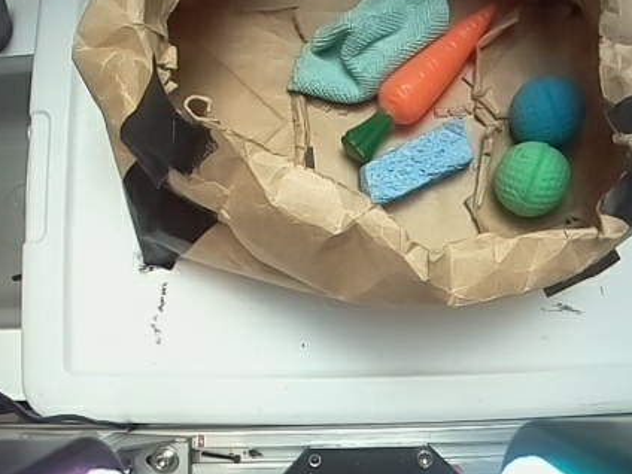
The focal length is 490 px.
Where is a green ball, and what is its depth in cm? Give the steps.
Position in the image: (534, 175)
Edge pixels: (514, 213), (548, 145)
Size in pixels = sqrt((548 - 514)**2 + (213 - 145)**2) = 76 px
Physical size ~ 3.9 cm
Distance from the camera = focal length * physical size / size in pixels = 490 * 3.9 / 76 = 25.1 cm
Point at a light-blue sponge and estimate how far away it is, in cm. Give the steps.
Position in the image: (437, 152)
Edge pixels: (405, 143), (426, 185)
Size in pixels = sqrt((426 - 405)**2 + (185 - 143)**2) = 47 px
Physical size ~ 2.6 cm
Distance from the camera = focal length * physical size / size in pixels = 490 * 2.6 / 47 = 27.1 cm
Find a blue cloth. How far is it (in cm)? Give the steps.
Position in the image: (348, 58)
Edge pixels: (345, 13), (395, 68)
Size in pixels = sqrt((395 - 345)**2 + (68 - 13)**2) = 74 px
Physical size ~ 4.4 cm
Distance from the camera = focal length * physical size / size in pixels = 490 * 4.4 / 74 = 29.1 cm
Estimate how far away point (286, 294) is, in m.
0.280
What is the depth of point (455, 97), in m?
0.285
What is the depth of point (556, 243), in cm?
18.9
